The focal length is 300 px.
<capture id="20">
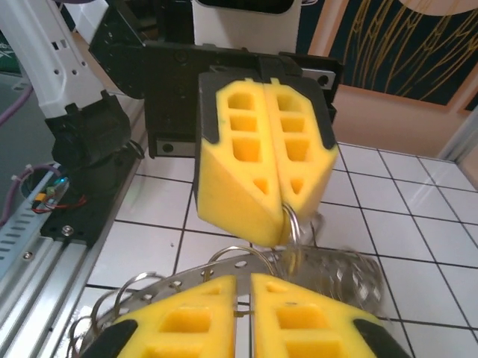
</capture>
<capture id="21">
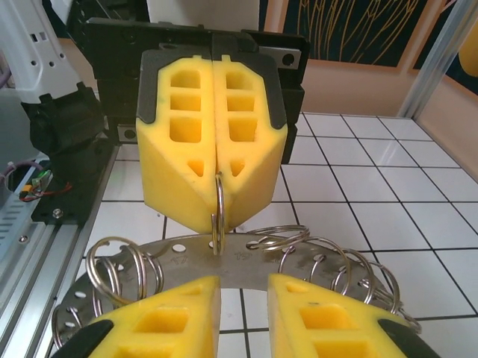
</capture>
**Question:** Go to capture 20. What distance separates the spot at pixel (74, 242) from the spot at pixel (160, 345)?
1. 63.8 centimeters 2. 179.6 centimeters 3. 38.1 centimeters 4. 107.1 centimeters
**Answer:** 3

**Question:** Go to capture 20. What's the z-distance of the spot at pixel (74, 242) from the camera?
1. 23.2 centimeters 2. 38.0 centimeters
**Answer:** 2

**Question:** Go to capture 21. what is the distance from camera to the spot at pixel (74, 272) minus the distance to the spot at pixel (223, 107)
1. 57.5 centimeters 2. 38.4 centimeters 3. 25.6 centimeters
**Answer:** 3

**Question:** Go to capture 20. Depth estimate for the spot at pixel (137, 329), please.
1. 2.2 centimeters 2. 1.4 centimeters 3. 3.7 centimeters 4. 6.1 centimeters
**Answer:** 4

